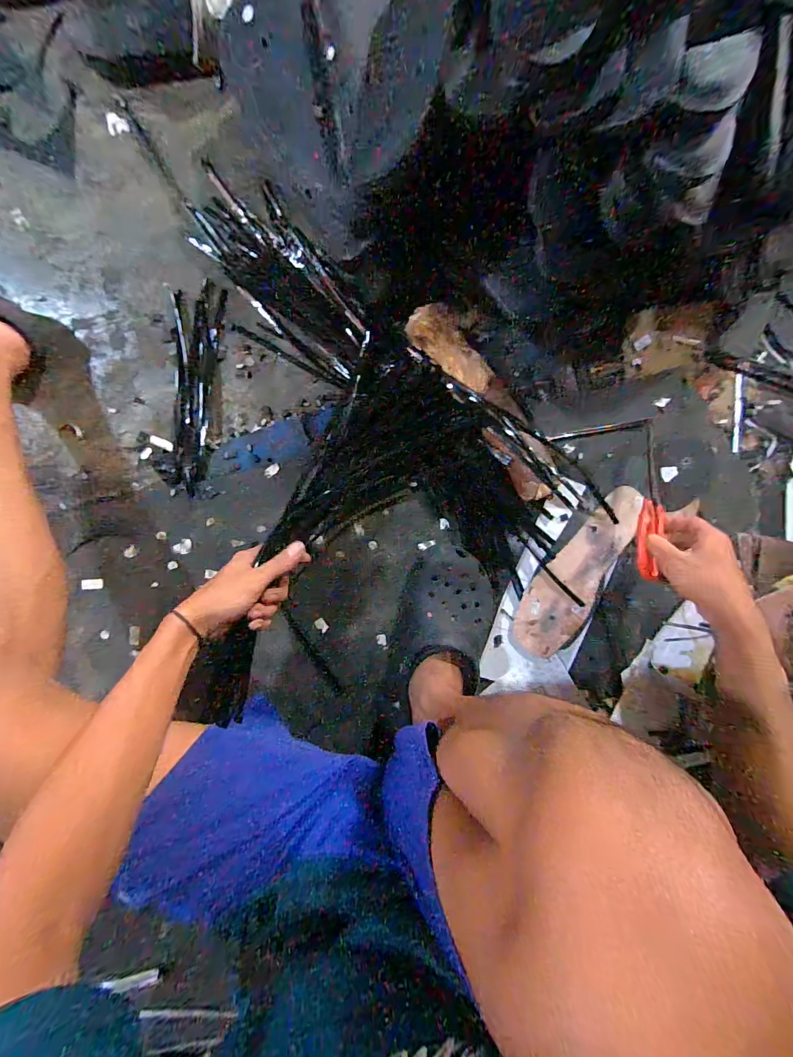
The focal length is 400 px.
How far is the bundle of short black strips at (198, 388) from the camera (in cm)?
50.7
